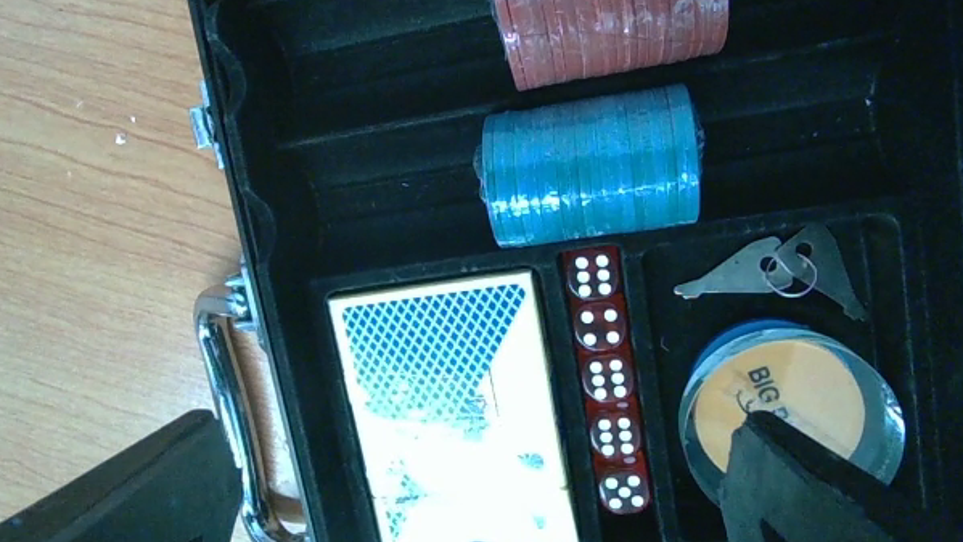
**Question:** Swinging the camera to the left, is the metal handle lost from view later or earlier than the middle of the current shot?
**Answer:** Later

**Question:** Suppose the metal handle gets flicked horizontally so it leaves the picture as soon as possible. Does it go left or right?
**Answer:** Left

